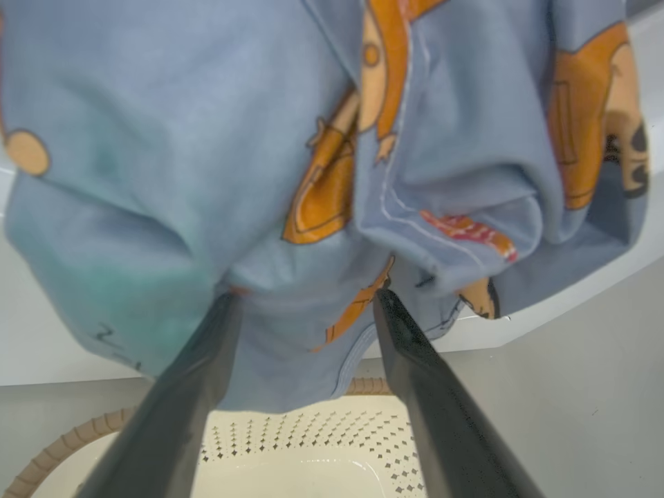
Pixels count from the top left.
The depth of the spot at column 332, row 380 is 6 inches.
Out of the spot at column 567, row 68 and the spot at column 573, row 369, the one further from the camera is the spot at column 573, row 369.
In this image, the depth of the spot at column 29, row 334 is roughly 8 inches.
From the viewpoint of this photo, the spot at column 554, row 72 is 3 inches away.
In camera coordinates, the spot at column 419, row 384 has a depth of 3 inches.
